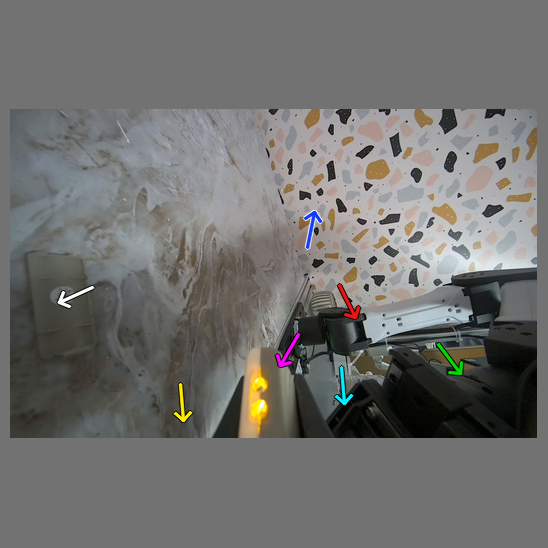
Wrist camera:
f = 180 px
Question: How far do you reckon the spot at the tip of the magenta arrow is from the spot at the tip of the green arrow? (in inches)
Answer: 6.9

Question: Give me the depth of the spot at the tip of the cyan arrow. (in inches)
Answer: 5.2

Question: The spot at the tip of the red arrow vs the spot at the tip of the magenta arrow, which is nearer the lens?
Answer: spot at the tip of the magenta arrow

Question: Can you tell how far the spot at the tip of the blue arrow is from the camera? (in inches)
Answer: 25.9

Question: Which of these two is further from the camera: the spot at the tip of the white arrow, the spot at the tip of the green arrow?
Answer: spot at the tip of the green arrow

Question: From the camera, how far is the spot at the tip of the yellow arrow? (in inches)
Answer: 6.4

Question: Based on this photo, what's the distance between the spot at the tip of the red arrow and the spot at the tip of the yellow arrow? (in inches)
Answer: 12.7

